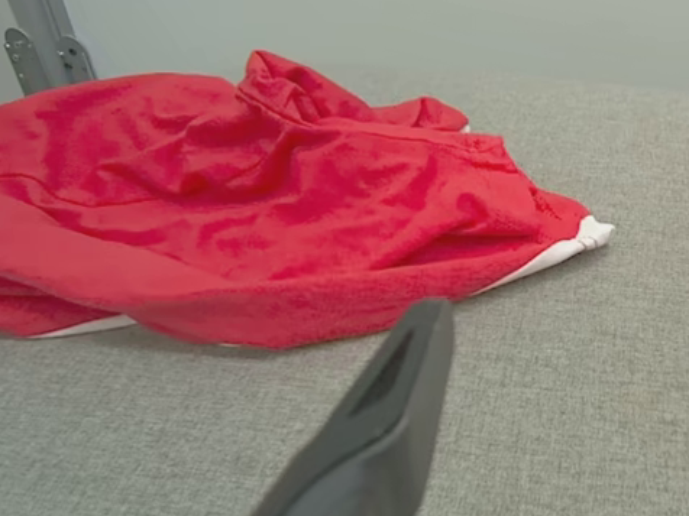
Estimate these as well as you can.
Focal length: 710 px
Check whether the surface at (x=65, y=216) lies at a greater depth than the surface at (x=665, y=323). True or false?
true
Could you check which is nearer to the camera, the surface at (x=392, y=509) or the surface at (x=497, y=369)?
the surface at (x=392, y=509)
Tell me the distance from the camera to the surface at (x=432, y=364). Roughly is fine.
0.09 metres
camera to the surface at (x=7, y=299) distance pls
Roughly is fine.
0.30 metres
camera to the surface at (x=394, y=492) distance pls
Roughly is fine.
0.08 metres
